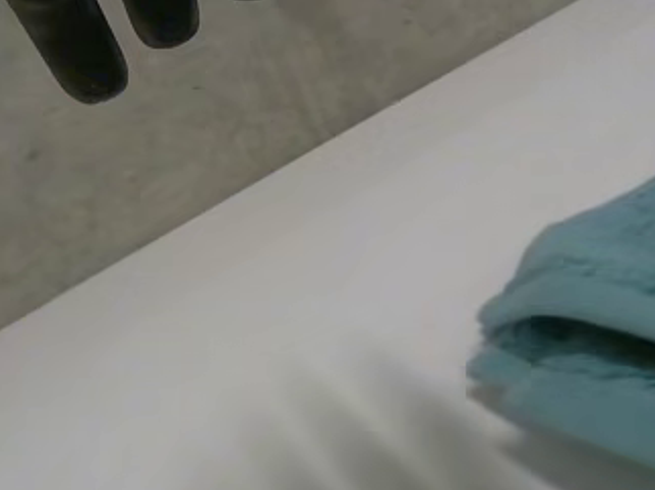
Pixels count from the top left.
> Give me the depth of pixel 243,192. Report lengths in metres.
About 0.664 metres
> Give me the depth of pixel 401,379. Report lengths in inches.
About 12.7 inches
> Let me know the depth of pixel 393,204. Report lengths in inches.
About 19.2 inches
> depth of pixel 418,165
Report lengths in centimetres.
About 52.8 centimetres
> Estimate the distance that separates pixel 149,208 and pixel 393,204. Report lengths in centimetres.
About 24.2 centimetres
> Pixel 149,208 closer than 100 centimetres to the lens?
Yes
